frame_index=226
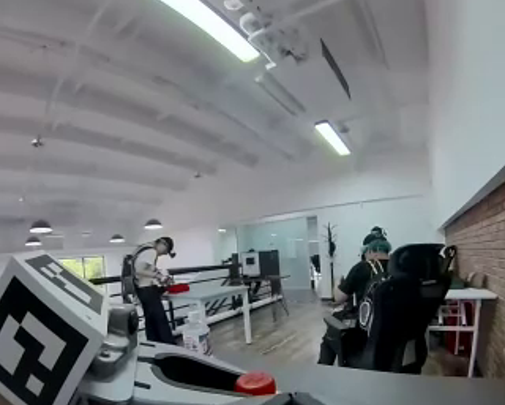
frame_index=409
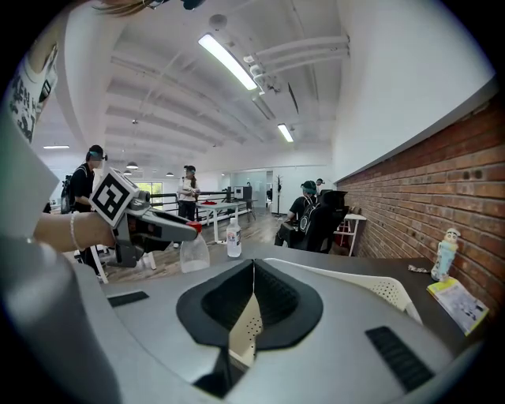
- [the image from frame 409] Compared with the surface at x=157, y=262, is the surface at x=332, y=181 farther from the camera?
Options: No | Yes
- Yes
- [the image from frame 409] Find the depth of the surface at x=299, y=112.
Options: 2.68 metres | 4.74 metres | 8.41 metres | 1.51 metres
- 2.68 metres
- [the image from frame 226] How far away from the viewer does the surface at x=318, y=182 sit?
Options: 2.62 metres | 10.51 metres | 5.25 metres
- 5.25 metres
